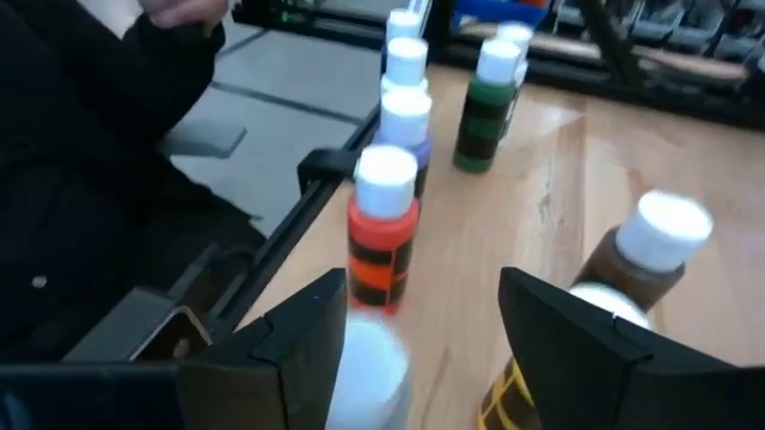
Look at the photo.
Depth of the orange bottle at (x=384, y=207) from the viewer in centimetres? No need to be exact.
17

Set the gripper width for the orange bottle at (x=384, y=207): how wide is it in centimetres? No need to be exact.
3

